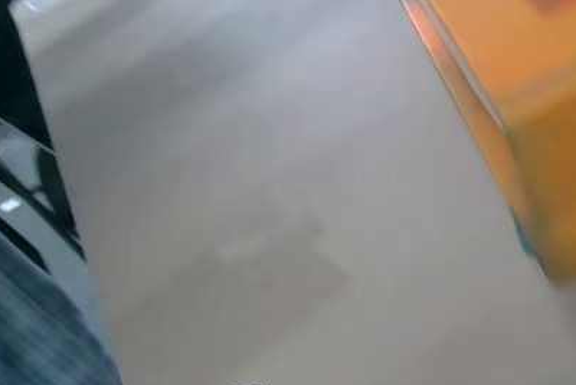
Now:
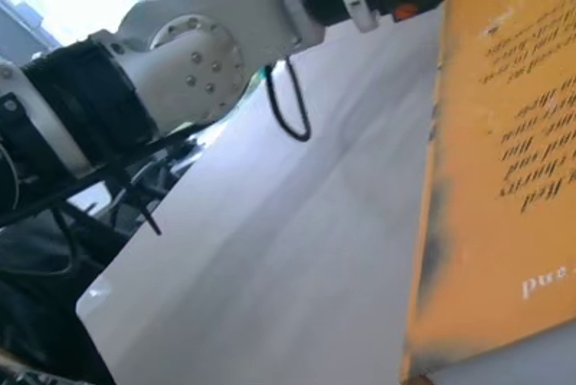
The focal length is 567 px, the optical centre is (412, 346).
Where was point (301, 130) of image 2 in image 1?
out of view
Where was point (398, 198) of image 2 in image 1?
out of view
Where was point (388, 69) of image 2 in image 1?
out of view
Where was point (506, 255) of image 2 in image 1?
out of view
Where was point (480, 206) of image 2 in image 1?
out of view
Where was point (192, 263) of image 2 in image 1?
out of view
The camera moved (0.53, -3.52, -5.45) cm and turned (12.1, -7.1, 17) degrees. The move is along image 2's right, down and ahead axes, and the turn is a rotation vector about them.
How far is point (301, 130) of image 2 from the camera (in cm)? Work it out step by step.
In image 1: out of view, so can't triangulate
Depth by eye ~ 47.7 cm
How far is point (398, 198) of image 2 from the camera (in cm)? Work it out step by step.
In image 1: out of view, so can't triangulate
Depth by eye ~ 30.5 cm
